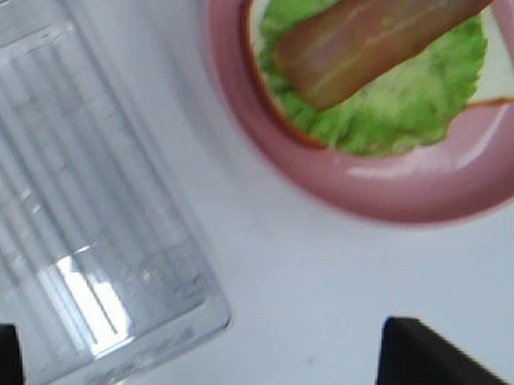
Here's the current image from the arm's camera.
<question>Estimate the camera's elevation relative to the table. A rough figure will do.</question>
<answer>350 mm</answer>
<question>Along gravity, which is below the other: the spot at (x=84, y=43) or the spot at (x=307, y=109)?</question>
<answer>the spot at (x=84, y=43)</answer>
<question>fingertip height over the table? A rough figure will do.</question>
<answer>230 mm</answer>
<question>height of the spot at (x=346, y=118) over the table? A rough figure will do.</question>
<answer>27 mm</answer>
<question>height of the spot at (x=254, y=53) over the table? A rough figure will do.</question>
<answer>24 mm</answer>
